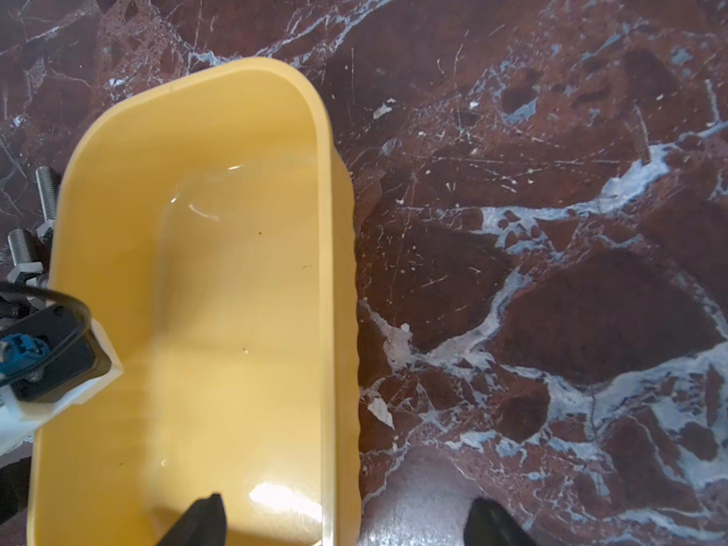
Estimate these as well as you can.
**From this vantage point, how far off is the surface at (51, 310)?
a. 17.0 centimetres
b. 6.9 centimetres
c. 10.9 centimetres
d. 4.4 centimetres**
a.

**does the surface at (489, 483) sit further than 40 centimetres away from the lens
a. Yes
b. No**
b.

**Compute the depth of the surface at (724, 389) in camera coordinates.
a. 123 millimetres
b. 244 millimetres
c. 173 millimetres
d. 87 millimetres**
c.

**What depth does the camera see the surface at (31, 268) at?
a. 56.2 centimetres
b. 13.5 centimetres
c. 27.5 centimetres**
c.

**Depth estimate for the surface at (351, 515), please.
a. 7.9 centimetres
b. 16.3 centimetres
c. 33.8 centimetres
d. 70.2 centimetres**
b.

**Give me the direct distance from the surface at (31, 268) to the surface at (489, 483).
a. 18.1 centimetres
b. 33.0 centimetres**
b.

